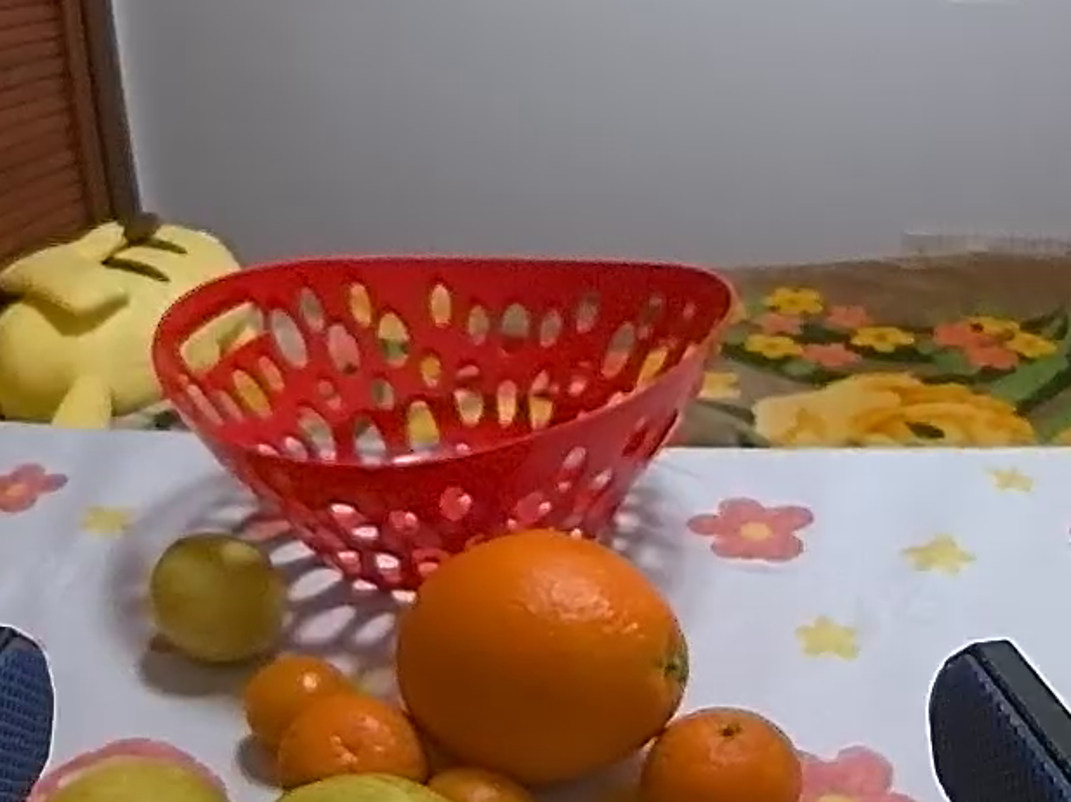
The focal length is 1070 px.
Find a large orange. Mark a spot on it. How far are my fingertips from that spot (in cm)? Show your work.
Where the fingertips would meet: at (500, 623), depth ≈ 12.9 cm
Large orange: at (533, 655), depth ≈ 28.7 cm
Ahead = object depth - fingertip depth = 28.7 - 12.9 = 15.8 cm
Right of the fingertips ≈ 1.1 cm
Down from the fingertips ≈ 5.4 cm
Distance = √(ahead² + right² + down²) = √(15.8² + 1.1² + 5.4²) = 16.7 cm
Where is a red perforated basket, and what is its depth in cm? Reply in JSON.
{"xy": [408, 412], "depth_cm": 54.5}
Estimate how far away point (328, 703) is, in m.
0.308
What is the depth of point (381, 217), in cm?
243.2
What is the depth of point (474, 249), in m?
2.415
